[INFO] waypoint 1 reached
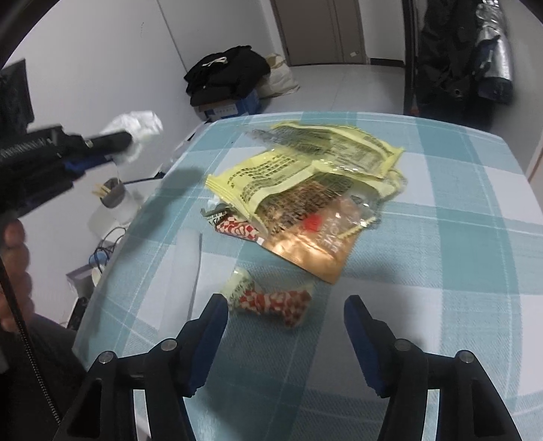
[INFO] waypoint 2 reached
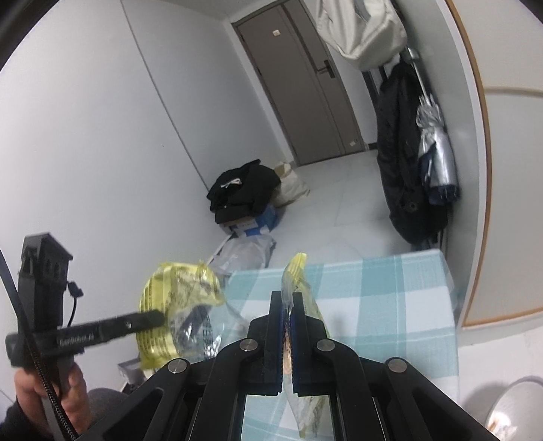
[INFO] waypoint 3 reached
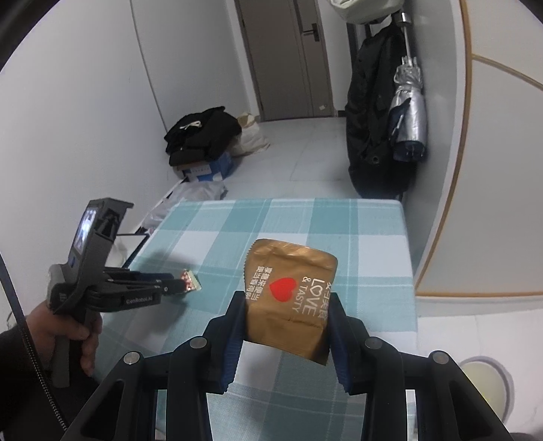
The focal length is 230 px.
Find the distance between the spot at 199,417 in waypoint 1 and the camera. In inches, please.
about 4.0 in
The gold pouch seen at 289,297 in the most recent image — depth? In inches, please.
about 4.4 in
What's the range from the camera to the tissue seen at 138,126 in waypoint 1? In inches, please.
about 6.1 in
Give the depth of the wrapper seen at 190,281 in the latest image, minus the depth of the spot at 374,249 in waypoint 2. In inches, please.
-28.3 in
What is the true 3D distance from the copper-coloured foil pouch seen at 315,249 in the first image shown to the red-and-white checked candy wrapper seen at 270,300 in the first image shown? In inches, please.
about 1.7 in
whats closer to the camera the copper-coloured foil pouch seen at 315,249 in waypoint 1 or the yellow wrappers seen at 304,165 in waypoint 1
the copper-coloured foil pouch
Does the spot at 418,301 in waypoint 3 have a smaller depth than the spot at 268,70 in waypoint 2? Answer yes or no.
yes
